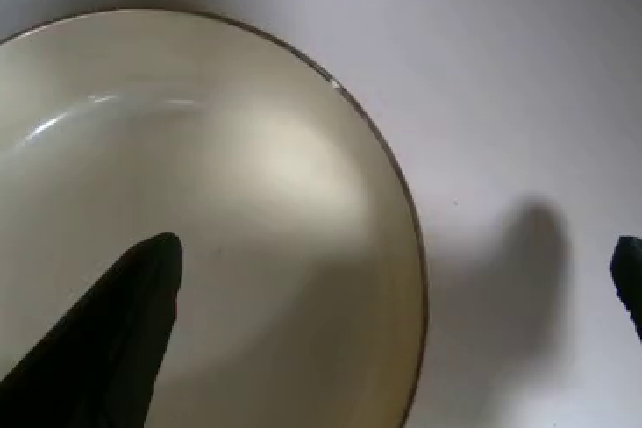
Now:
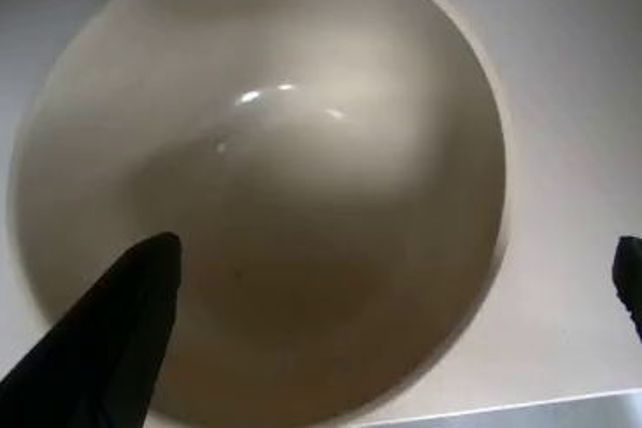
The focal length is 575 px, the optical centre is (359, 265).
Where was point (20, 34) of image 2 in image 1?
out of view
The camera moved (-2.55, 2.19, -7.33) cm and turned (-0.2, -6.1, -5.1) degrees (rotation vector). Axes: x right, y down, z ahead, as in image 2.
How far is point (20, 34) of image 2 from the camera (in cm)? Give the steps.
Same point in image 1: out of view, so can't triangulate
Estimated depth ≈ 24.7 cm
